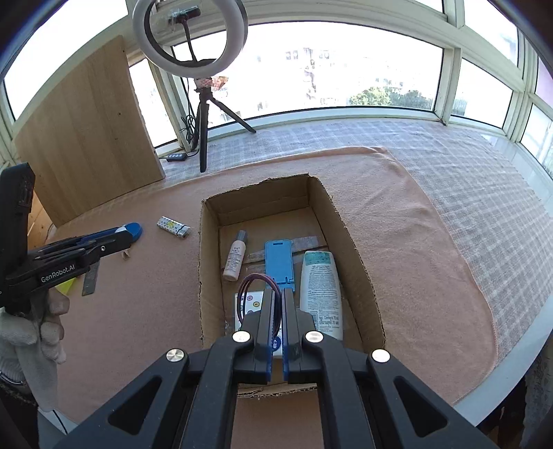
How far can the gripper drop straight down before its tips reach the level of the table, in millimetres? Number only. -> 136
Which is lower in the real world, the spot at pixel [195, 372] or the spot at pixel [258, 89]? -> spot at pixel [258, 89]
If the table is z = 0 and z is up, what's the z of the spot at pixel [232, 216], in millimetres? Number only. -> 20
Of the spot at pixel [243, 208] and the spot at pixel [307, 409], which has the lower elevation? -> spot at pixel [307, 409]
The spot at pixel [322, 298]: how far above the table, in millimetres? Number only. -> 37
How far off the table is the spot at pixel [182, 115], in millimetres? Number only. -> 109
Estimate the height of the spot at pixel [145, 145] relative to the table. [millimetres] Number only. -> 99
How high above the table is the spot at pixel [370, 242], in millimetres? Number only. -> 0
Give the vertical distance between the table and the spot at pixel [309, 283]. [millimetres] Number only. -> 35
